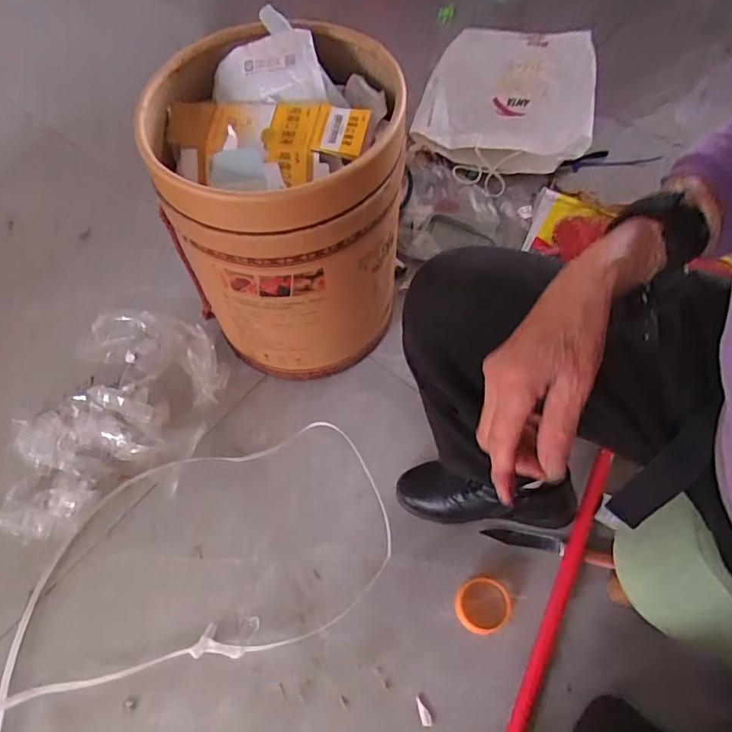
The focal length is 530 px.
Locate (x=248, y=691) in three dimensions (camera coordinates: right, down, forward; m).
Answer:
(-0.154, 0.426, 0.680)

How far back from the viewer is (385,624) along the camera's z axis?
2.392 feet

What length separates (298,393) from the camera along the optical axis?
881 mm

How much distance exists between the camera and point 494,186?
3.625 feet

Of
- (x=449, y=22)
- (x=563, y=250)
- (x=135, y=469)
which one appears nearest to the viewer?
(x=135, y=469)

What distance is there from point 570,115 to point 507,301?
90.7 centimetres

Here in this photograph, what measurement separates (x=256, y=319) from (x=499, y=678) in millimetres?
585

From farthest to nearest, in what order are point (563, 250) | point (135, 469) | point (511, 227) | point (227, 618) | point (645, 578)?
point (511, 227)
point (563, 250)
point (135, 469)
point (227, 618)
point (645, 578)

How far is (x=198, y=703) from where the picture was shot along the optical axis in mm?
680

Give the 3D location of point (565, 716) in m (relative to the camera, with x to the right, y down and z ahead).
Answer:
(0.254, 0.448, 0.678)

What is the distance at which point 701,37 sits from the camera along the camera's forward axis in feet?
4.67

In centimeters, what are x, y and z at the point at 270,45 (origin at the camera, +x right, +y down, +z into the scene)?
(-11.8, -39.3, 66.4)

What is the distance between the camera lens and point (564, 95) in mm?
1164

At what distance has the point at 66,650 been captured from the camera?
70.4 centimetres

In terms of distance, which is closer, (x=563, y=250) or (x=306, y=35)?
(x=306, y=35)

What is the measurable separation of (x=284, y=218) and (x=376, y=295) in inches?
9.79

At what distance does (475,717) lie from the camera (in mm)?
680

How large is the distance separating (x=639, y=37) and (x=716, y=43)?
0.24 meters

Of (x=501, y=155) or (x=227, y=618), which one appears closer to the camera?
(x=227, y=618)

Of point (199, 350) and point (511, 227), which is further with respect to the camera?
point (511, 227)

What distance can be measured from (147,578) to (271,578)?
177 mm

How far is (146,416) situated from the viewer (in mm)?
795

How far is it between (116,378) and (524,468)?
0.76 metres
